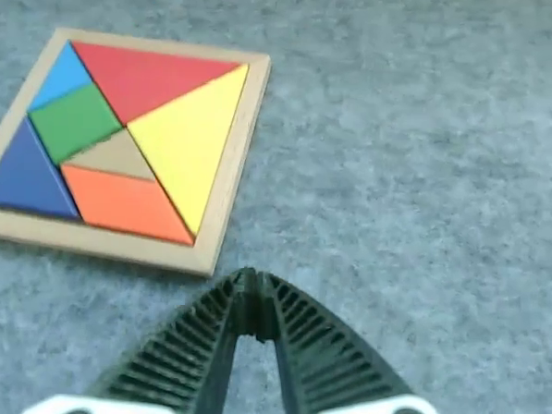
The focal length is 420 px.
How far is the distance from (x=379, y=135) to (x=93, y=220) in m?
0.136

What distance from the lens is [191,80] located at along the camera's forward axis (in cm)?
21.0

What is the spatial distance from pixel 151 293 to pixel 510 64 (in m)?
0.211

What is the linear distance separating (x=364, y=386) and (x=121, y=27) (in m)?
0.236

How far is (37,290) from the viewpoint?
176 millimetres

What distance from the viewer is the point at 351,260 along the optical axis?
0.176 meters

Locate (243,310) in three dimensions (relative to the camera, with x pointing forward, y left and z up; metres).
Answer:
(0.113, 0.009, -0.028)

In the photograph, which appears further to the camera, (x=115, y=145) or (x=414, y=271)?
(x=115, y=145)

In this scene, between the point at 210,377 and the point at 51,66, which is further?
the point at 51,66

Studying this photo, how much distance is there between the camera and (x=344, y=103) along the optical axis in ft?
0.693

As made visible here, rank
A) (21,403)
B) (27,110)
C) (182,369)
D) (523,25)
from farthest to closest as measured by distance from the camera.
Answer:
(523,25), (27,110), (21,403), (182,369)

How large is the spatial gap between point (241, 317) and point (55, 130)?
0.144 metres

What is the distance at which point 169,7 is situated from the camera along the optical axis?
247 mm

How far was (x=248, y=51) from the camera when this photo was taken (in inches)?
9.04

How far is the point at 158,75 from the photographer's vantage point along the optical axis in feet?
0.698

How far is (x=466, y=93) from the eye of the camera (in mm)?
210

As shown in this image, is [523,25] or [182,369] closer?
[182,369]

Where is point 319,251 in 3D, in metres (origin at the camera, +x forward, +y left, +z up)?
(0.179, -0.019, -0.019)

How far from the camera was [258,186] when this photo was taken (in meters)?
0.193

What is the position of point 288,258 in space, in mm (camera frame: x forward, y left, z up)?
(178, -5, -22)

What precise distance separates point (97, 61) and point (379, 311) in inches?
7.31

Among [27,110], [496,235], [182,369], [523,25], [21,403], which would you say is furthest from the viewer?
[523,25]
